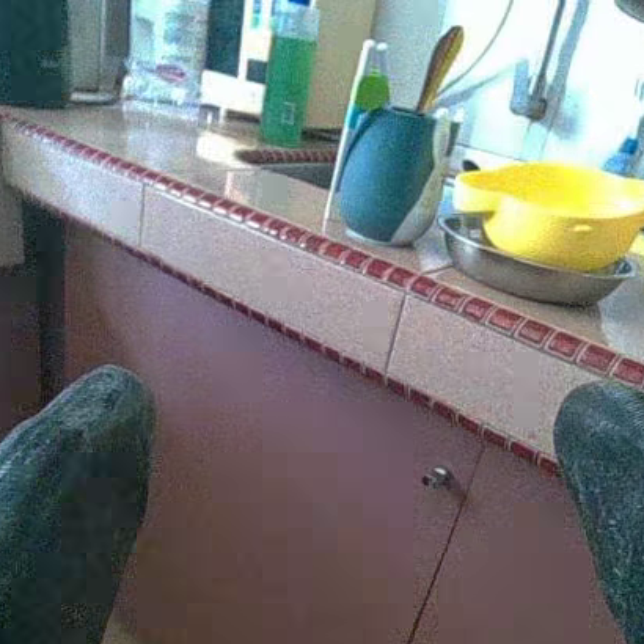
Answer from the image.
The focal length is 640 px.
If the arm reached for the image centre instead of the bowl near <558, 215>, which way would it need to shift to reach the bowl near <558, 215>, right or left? right
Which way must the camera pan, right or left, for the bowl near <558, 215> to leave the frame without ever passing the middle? left
